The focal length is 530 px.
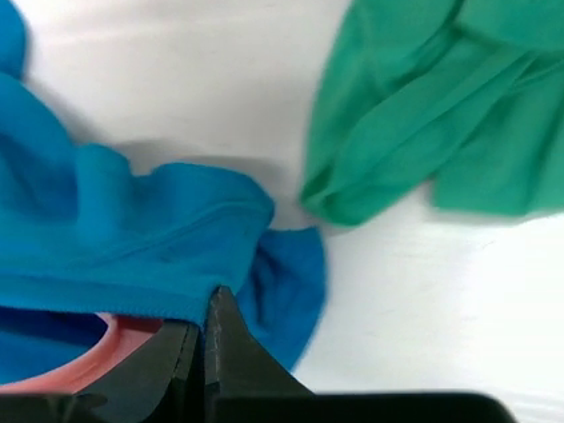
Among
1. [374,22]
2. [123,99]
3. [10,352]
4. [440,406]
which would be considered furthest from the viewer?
[123,99]

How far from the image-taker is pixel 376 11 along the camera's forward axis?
0.283 m

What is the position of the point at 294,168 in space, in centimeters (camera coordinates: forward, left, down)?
(28.7, -0.6, -2.3)

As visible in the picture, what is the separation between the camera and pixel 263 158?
0.294m

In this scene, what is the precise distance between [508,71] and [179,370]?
22.2cm

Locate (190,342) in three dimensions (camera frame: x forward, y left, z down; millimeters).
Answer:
(99, 18, 25)

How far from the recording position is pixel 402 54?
0.269m

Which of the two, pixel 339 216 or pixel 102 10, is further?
pixel 102 10

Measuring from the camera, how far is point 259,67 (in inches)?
12.17

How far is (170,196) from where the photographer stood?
10.67 inches

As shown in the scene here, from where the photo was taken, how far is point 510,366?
234mm

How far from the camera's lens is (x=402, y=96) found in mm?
262

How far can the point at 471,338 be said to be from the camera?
24.1 centimetres

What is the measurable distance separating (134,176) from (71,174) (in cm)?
4.6

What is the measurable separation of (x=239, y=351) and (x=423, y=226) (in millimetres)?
182

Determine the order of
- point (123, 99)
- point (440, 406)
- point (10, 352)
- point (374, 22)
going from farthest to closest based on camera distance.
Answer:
point (123, 99), point (374, 22), point (10, 352), point (440, 406)

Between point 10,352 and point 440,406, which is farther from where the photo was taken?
point 10,352

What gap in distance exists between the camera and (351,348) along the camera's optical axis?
0.254 m

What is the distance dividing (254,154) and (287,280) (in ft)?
0.254

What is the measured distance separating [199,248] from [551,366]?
160 millimetres

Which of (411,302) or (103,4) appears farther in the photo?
(103,4)

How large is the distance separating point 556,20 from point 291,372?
196 millimetres

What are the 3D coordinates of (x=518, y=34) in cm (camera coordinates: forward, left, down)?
(24.4, -10.3, -7.8)
